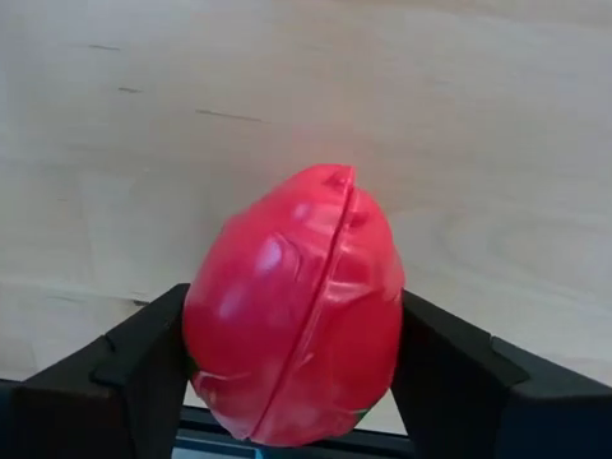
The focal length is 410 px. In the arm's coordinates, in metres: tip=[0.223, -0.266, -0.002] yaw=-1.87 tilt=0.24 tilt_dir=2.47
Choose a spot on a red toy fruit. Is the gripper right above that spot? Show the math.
Red toy fruit: pixel (292, 310)
Spot straight below the gripper: (292, 305)
Gap right in the picture: about -0.001 m
Gap up in the picture: about 0.026 m
Picture right, in the arm's axes = (cos(yaw), sin(yaw)) = (cos(-1.87), sin(-1.87)) = (-0.295, -0.956)
Picture up, in the arm's axes = (-sin(yaw), cos(yaw)) = (0.956, -0.295)
Move = gap right * picture right + gap up * picture up = -0.001 * (-0.295, -0.956) + 0.026 * (0.956, -0.295) = (0.025, -0.007) m
Goal = tip + move = (0.223, -0.266) + (0.025, -0.007) = (0.248, -0.273) m
Length of the move = sqrt(0.025^2 + (-0.007)^2) = 0.026 m
Lined up (within 0.02 m)? 0.026 >= 0.02, so no
